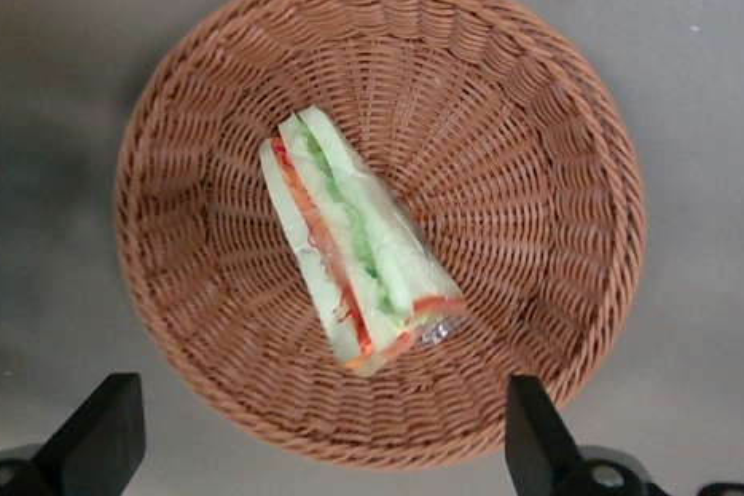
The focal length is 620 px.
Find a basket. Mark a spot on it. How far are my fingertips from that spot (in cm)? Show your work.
Where the fingertips would meet: at (329, 383), depth ≈ 16.3 cm
Basket: at (499, 161), depth ≈ 36.0 cm
Forward = object depth - fingertip depth = 36.0 - 16.3 = 19.7 cm
Right of the fingertips ≈ 8.4 cm
Down from the fingertips ≈ -6.6 cm
Total distance = √(forward² + right² + down²) = √(19.7² + 8.4² + (-6.6)²) = 22.4 cm
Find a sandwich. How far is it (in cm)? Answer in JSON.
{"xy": [352, 243], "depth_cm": 29.6}
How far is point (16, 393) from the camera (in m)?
0.455
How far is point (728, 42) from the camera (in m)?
0.349
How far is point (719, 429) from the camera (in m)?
0.407
